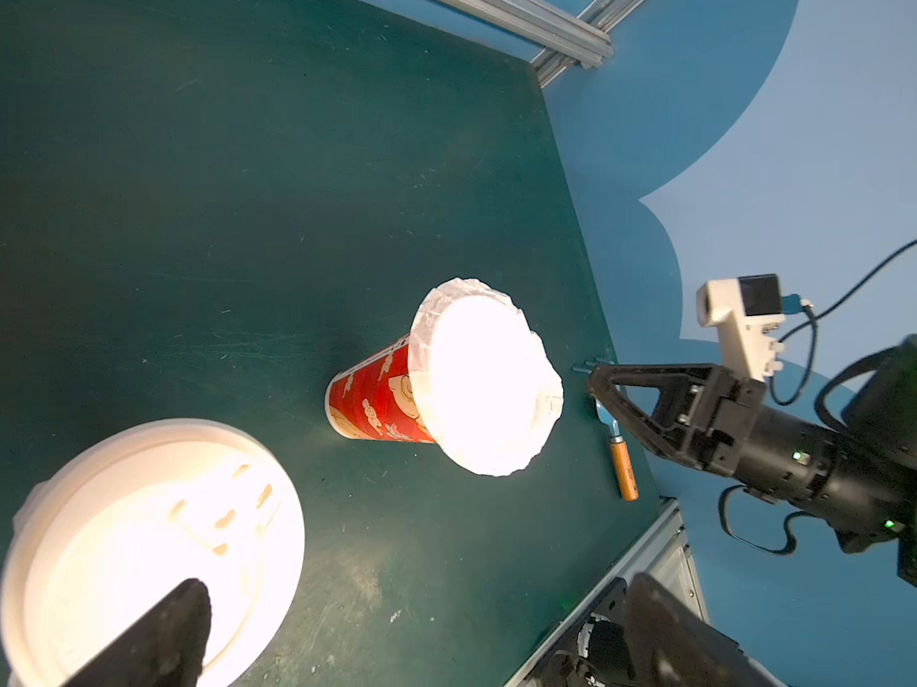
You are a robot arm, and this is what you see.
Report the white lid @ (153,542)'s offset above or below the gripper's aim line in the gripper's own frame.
down: 25 millimeters
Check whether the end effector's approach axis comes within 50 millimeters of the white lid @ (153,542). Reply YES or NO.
NO
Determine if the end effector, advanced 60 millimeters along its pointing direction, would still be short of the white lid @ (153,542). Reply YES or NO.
NO
